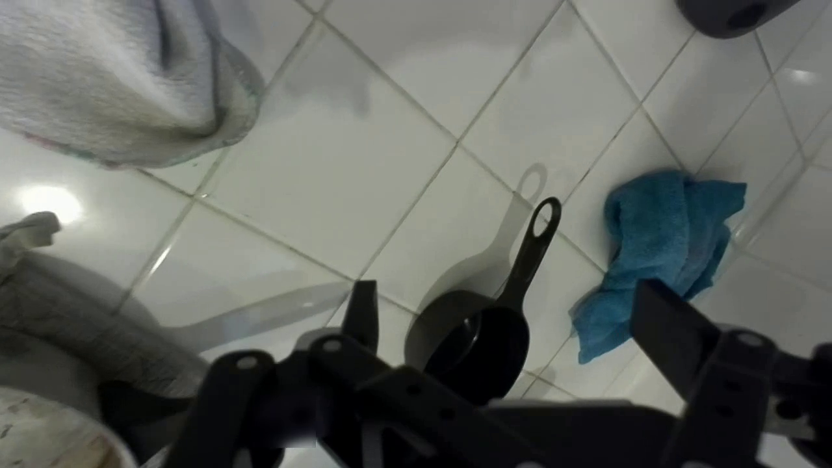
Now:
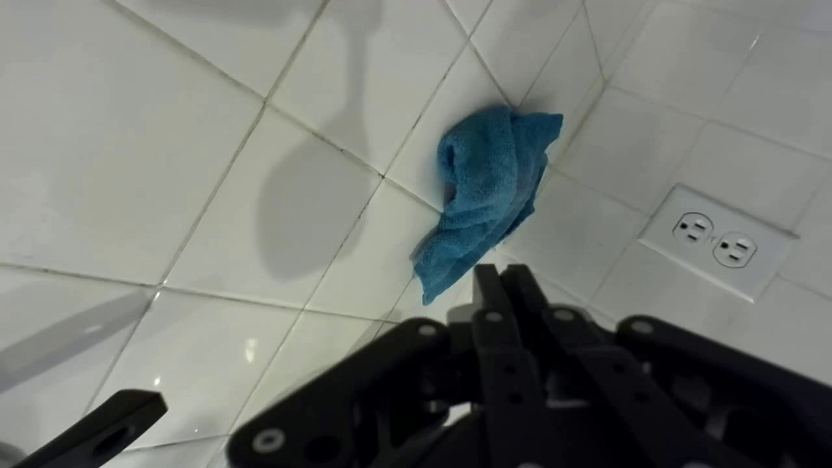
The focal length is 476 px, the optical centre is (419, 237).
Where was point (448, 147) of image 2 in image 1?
[615, 202]
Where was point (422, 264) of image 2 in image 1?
[581, 319]
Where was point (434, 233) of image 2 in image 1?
[596, 291]
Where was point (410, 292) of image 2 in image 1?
[567, 352]
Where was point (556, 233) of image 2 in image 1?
[741, 316]
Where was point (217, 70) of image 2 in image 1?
[425, 114]
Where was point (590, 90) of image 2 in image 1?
[786, 168]
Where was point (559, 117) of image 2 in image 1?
[742, 186]
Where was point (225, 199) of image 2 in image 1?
[415, 218]
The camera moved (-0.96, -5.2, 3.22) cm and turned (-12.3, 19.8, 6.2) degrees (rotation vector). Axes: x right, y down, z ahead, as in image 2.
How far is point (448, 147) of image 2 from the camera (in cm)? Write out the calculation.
In image 1: (615, 202)
Lens distortion: small
With the camera's turn undone = (615, 202) rotated by (12.3, -19.8, -6.2) degrees = (434, 90)
Shift in y = 90 − 147 = -57 px
Pixels from centre = 90 − 237 = -147 px
Depth = (focal length × move down − pixels from centre × move ahead) ÷ shift = (476 × (-5.2) − (-147) × 3.22) ÷ (-57) = (-2475.2 − (-473.34)) ÷ (-57) = -2001.86 ÷ (-57) = 35.1 cm
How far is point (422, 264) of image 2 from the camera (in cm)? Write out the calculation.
In image 1: (581, 319)
Lens distortion: small
With the camera's turn undone = (581, 319) rotated by (12.3, -19.8, -6.2) degrees = (412, 205)
Shift in y = 205 − 264 = -59 px
Pixels from centre = 205 − 237 = -32 px
Depth = (focal length × move down − pixels from centre × move ahead) ÷ shift = (476 × (-5.2) − (-32) × 3.22) ÷ (-59) = (-2475.2 − (-103.04)) ÷ (-59) = -2372.16 ÷ (-59) = 40.2 cm
